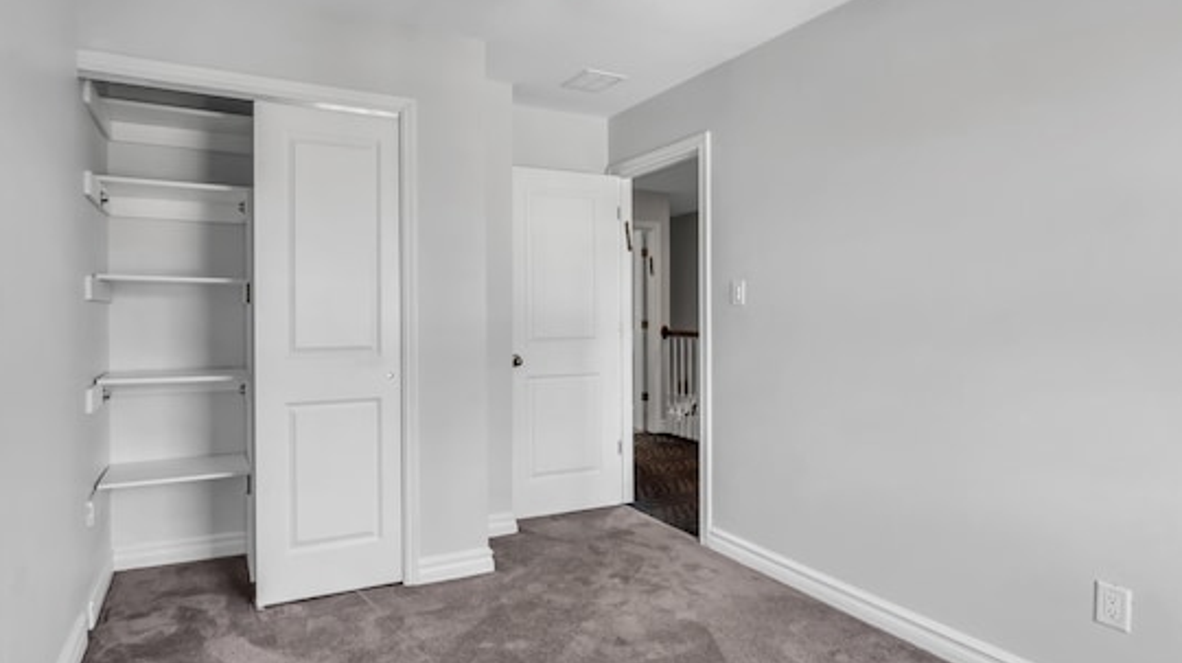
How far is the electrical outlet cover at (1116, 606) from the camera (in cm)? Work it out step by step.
Edge pixels: (1096, 581), (1128, 632)
True size: about 17.8 cm
Apparent size = sqrt((1128 - 1096)^2 + (632 - 581)^2) = 60 px
Focal length: about 640 px
Distance = focal length * true size / apparent size = 640 * 17.8 / 60 = 189.9 cm
